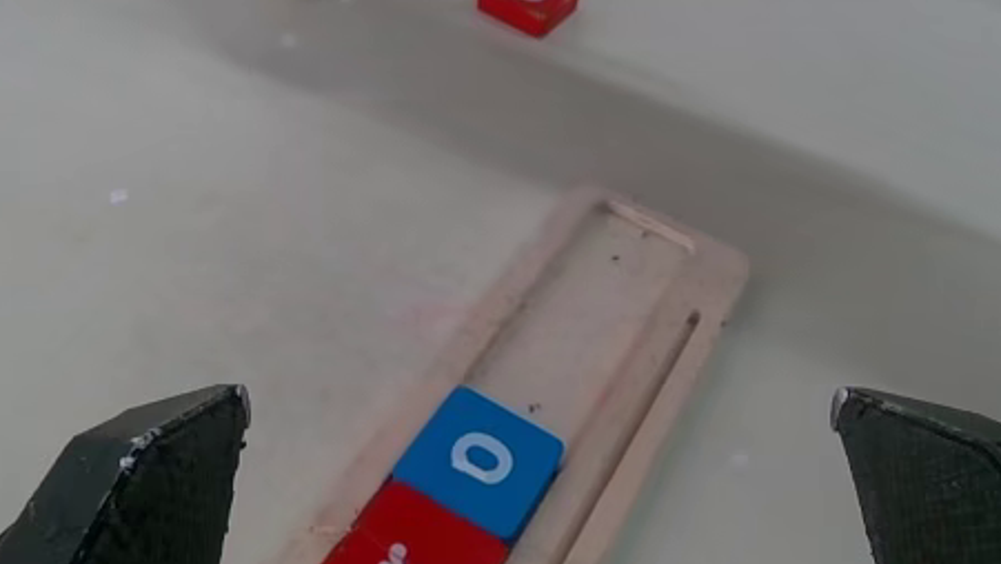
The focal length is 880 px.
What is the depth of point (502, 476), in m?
0.194
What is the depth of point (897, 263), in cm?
26.8
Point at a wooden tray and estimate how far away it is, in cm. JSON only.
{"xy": [624, 351], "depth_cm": 22.8}
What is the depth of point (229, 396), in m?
0.095
